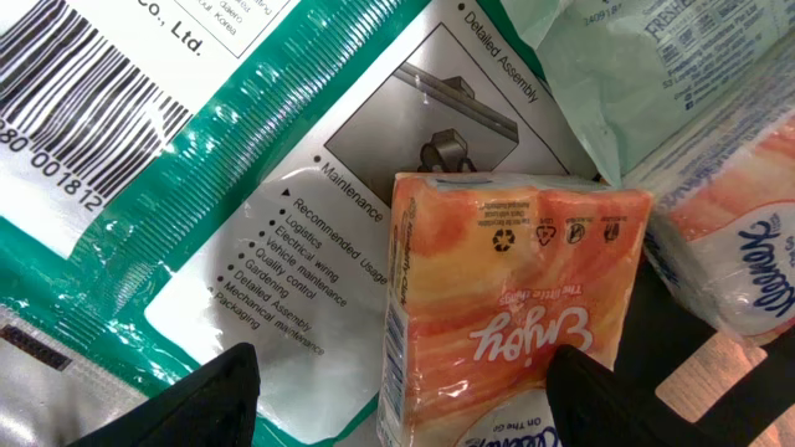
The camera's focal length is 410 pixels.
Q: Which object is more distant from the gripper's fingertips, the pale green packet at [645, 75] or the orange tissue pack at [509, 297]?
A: the pale green packet
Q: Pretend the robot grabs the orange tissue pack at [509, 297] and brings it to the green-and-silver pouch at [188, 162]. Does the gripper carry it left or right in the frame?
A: left
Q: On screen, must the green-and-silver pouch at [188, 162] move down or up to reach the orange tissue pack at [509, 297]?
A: down
